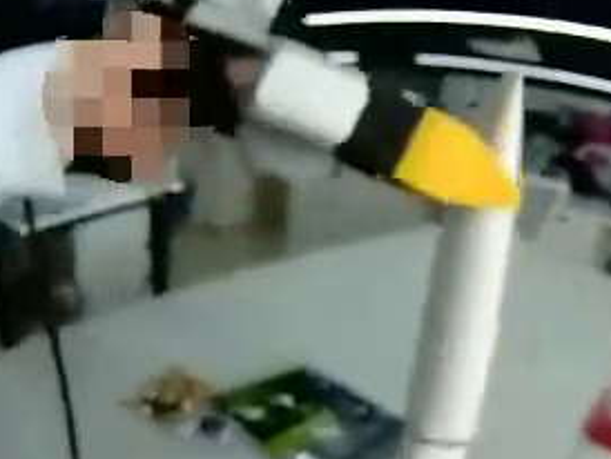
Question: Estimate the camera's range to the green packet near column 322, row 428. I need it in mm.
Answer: Estimated at 344 millimetres.

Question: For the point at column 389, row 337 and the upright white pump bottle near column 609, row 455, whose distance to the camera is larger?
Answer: The point at column 389, row 337 lies farther out.

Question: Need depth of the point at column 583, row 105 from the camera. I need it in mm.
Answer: Roughly 3102 millimetres from the viewpoint.

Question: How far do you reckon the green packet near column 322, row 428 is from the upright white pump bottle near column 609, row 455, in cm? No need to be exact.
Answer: roughly 23 centimetres

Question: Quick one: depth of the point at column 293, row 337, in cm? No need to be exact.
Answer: 51 centimetres, roughly.

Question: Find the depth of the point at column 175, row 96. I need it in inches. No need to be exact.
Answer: I'd say 7 inches.

